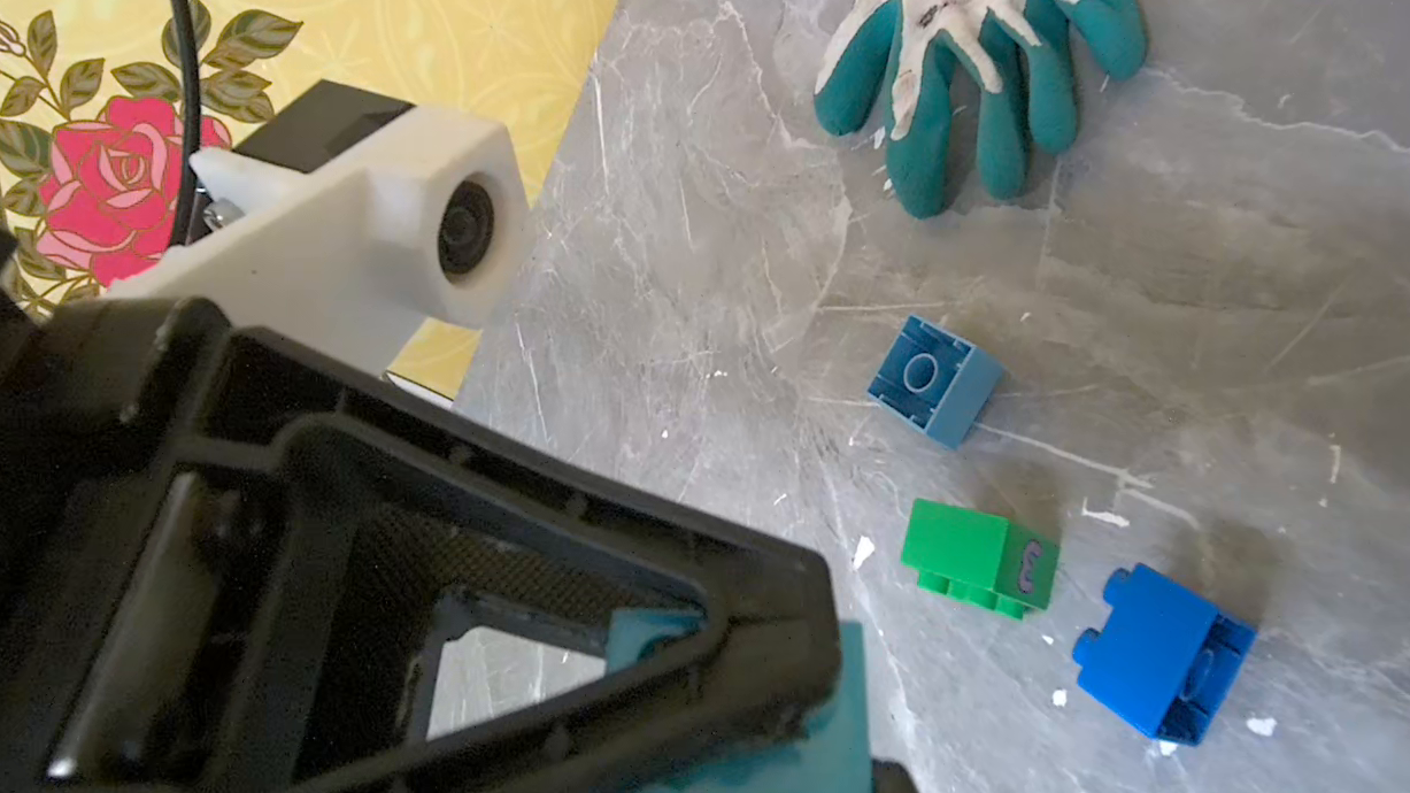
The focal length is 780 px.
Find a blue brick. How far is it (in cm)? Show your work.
Position in the image: (1161, 662)
Edges: (1122, 717), (1193, 591)
Apparent size = sqrt((1193 - 1122)^2 + (717 - 591)^2) = 145 px
True size: about 3.1 cm
Distance = focal length * true size / apparent size = 780 * 3.1 / 145 = 16.7 cm
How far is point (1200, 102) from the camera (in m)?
0.244
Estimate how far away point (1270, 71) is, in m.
0.232
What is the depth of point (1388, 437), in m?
0.184
